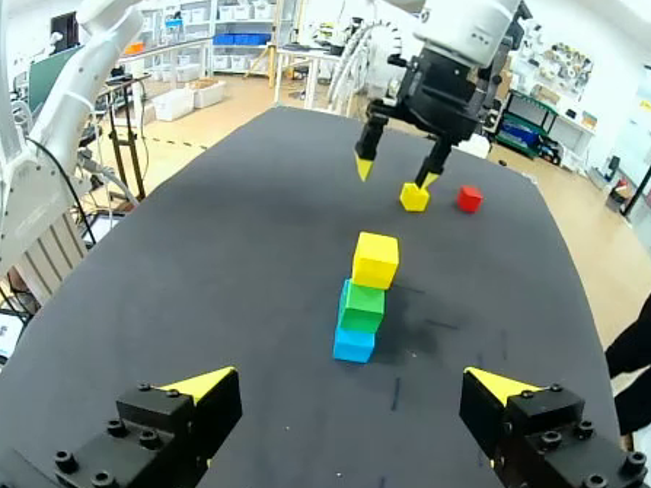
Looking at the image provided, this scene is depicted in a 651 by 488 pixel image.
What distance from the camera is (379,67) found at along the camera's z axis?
3.04m

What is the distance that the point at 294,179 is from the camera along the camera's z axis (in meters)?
0.47

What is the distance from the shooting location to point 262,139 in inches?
22.60

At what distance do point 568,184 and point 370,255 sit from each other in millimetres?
3571

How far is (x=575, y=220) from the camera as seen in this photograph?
1991mm

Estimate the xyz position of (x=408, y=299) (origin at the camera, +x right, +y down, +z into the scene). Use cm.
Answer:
(8.7, 5.8, 31.2)

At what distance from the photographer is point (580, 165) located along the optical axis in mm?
2853

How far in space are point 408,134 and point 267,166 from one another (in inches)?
14.74

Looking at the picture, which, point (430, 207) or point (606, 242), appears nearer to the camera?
point (430, 207)

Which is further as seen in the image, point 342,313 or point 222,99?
point 222,99

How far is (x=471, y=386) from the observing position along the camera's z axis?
0.09m

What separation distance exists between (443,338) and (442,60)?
297 mm

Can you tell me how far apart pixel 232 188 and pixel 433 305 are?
31.5 centimetres

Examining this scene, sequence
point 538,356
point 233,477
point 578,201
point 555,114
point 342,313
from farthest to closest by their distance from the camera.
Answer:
point 555,114, point 578,201, point 538,356, point 342,313, point 233,477

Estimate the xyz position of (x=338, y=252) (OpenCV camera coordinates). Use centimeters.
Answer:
(1.5, 1.0, 35.4)

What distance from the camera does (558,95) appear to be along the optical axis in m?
2.70

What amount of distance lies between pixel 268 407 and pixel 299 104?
124.70 inches

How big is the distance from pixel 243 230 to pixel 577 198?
332.2 centimetres

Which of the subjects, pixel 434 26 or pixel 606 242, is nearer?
pixel 434 26

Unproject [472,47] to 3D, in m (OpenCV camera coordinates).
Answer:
(0.144, -0.210, 0.246)

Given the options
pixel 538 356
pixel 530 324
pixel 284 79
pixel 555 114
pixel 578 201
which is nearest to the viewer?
pixel 538 356

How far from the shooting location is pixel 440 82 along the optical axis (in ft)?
0.95

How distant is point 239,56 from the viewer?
3698 mm
